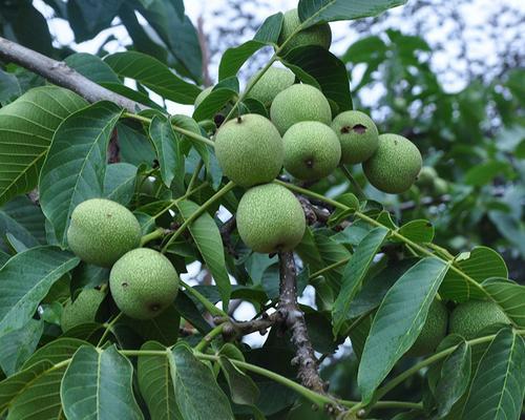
Q: What's the minimum gripper opening that fits around the green walnut located at 102,231 (inches)?
A: 1.8
Q: Edge to edge, how wide is the thick branch located at 297,326 (inches)?
A: 0.5
Q: Between the green leaf located at 76,164 and the leaf stem located at 391,230, what's the distance (inches)?
A: 8.9
